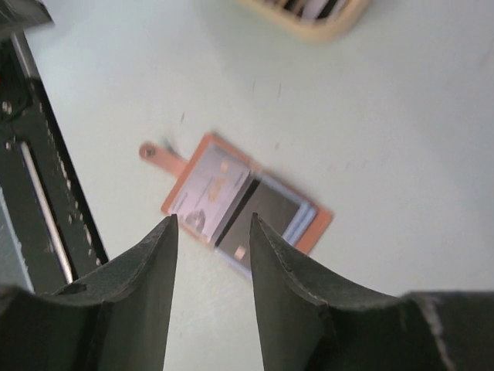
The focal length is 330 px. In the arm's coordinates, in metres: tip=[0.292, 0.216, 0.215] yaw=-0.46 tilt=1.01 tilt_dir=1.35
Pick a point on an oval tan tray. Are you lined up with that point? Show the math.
Oval tan tray: pixel (321, 30)
Where the gripper would land, going straight down: (283, 216)
Offset right in the image ~ 0.042 m
Offset up in the image ~ 0.168 m
Image right, in the arm's axes = (cos(yaw), sin(yaw)) = (cos(-0.46), sin(-0.46)) = (0.896, -0.444)
Image up, in the arm's axes = (-sin(yaw), cos(yaw)) = (0.444, 0.896)
Move = offset right * image right + offset up * image up = 0.042 * (0.896, -0.444) + 0.168 * (0.444, 0.896) = (0.112, 0.132) m
Target = tip + move = (0.292, 0.216) + (0.112, 0.132) = (0.404, 0.348) m
Length of the move = sqrt(0.112**2 + 0.132**2) = 0.173 m
Lined up (within 0.02 m)? 0.173 >= 0.02, so no
